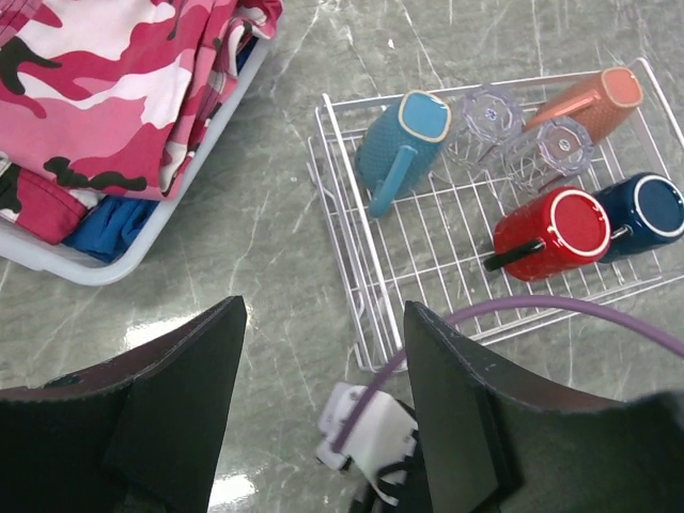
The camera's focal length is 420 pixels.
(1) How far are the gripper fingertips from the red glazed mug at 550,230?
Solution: roughly 33.5 cm
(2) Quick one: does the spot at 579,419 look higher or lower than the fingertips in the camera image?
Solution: lower
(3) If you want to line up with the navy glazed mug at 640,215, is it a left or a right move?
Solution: right
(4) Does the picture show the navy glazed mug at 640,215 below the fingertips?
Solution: no
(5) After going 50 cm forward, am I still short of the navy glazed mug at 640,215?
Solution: no
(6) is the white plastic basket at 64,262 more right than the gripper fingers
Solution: no
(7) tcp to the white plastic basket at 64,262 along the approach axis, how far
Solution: roughly 12.2 cm
